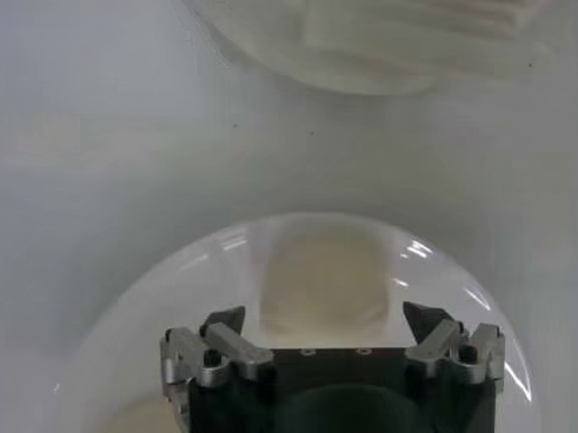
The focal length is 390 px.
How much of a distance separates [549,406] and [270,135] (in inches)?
11.32

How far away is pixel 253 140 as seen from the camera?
0.26 meters

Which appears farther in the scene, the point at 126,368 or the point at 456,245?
the point at 456,245

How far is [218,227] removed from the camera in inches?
10.12

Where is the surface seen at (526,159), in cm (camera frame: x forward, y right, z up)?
(28.7, 18.2, 4.4)

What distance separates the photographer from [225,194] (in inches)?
10.18

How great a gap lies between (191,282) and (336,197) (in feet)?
0.36

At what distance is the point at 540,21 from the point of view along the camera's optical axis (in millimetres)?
294

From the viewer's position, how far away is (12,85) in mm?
248

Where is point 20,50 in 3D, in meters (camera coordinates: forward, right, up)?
(0.249, -0.166, 0.103)

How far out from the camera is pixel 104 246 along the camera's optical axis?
24.8 cm

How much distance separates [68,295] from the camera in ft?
0.80

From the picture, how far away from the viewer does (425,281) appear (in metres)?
0.25

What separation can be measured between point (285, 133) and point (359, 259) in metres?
0.10

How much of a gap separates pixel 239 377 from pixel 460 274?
169mm

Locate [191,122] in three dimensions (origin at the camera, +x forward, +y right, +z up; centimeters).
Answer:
(25.9, -6.4, 6.1)

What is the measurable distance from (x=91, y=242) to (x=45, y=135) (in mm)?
72

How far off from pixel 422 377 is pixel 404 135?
17.9cm

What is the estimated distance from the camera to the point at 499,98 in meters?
0.29

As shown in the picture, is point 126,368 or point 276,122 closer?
point 126,368
